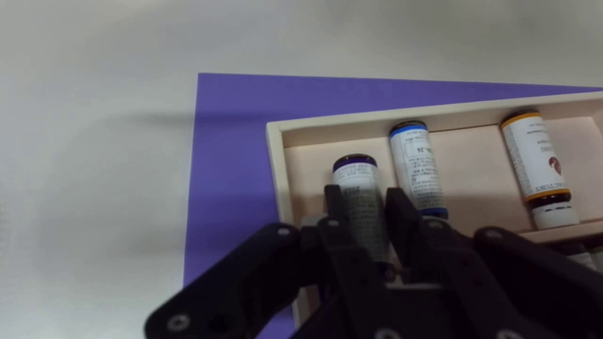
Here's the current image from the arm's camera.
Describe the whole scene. A pale, shallow tray holding small labelled bottles rests on a flat purple sheet, which lies on a light grey surface. Black gripper fingers reach in from the bottom of the view, on either side of the bottle with the purple band. Bottles with blue and orange bands lie further to the right.
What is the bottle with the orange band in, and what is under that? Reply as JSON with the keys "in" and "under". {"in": "pale tray", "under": "purple sheet"}
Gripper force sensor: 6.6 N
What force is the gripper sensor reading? The gripper force sensor reads 6.6 N.
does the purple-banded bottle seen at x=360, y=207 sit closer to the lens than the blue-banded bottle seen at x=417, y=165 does yes
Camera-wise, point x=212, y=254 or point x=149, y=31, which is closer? point x=212, y=254
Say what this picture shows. A black gripper is reaching for one of several small labelled bottles in a pale tray.
